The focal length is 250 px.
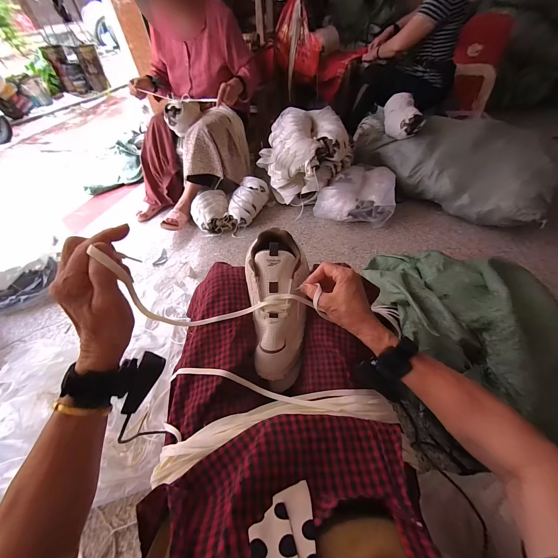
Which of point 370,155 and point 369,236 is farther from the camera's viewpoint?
point 370,155

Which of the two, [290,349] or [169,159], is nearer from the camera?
[290,349]

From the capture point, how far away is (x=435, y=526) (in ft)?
1.65

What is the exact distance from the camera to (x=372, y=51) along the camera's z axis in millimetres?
1508

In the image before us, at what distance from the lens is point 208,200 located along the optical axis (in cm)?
121.9

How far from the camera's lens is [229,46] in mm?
1106

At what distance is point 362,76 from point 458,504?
1963 millimetres

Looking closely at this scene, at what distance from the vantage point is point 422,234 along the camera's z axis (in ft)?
3.79

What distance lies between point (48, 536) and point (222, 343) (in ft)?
0.85

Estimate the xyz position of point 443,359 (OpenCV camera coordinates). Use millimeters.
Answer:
(387, 189, 596)

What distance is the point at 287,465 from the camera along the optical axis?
0.858 feet

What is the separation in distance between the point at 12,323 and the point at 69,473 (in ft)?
3.57

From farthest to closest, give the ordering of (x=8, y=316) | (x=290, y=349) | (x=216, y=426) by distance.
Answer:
(x=8, y=316) → (x=290, y=349) → (x=216, y=426)

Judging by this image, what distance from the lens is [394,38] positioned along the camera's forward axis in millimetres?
1368

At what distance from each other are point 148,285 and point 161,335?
0.26m

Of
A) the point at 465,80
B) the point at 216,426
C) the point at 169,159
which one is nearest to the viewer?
the point at 216,426

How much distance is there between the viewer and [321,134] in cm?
113.2

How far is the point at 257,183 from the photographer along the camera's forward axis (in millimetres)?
1300

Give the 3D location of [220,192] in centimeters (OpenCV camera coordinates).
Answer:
(-30.8, -45.6, 133.8)

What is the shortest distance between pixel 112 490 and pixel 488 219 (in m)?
1.57

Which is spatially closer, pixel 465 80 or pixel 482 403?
pixel 482 403

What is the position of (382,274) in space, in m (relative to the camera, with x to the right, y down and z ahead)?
(0.333, -0.014, 0.815)

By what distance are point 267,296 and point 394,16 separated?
2.31 m
